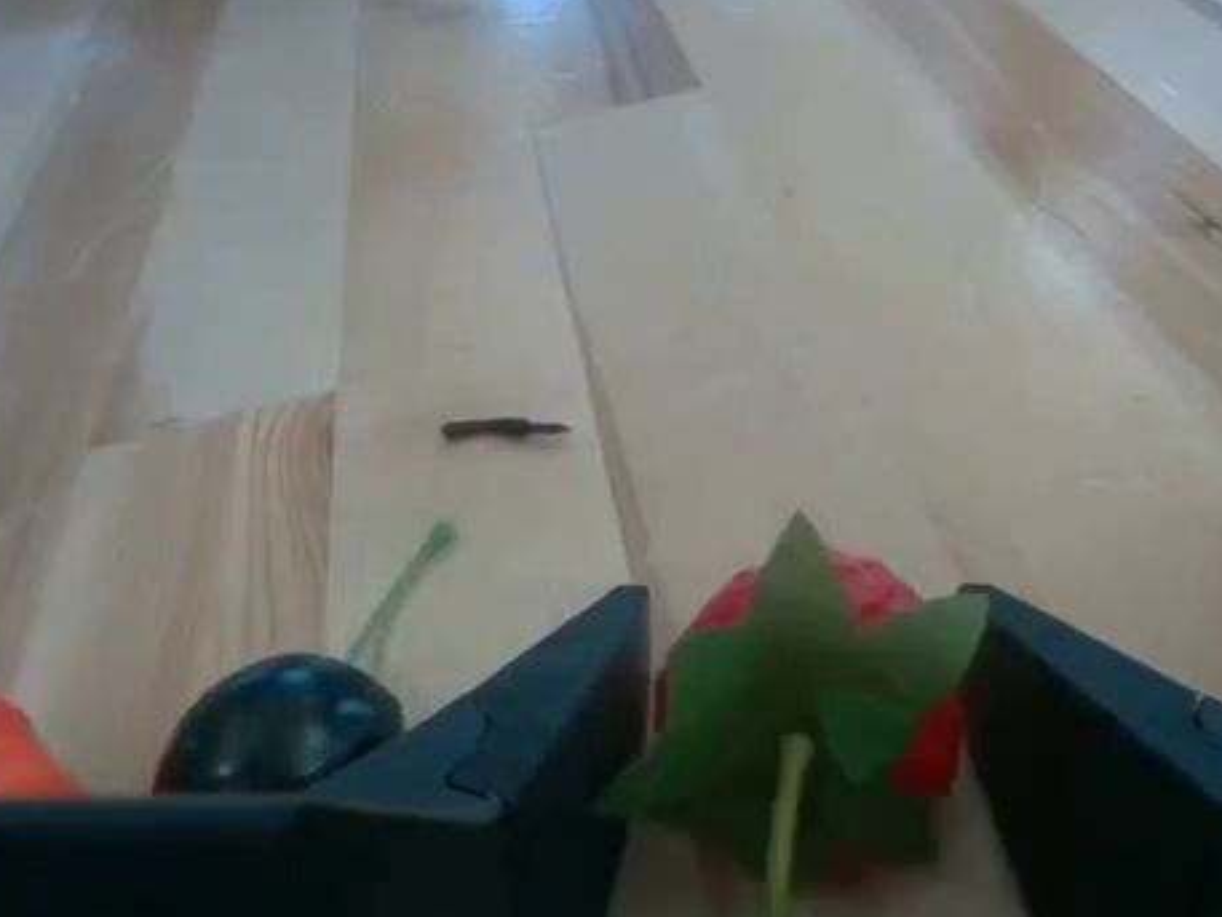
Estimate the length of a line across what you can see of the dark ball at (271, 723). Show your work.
Actual size ≈ 2.4 cm
Opposite edges: (180, 723), (402, 723)
Apparent size = 402 − 180 = 222 px
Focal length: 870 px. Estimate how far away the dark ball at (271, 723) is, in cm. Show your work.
Distance = focal length × actual size ÷ apparent size = 870 × 2.4 ÷ 222 = 9.4 cm
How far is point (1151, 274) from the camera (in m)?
0.15
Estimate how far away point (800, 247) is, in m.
0.17
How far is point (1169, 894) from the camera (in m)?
0.06
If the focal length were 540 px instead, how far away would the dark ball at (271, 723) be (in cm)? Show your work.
Distance = focal length × actual size ÷ apparent size = 540 × 2.4 ÷ 222 = 5.8 cm
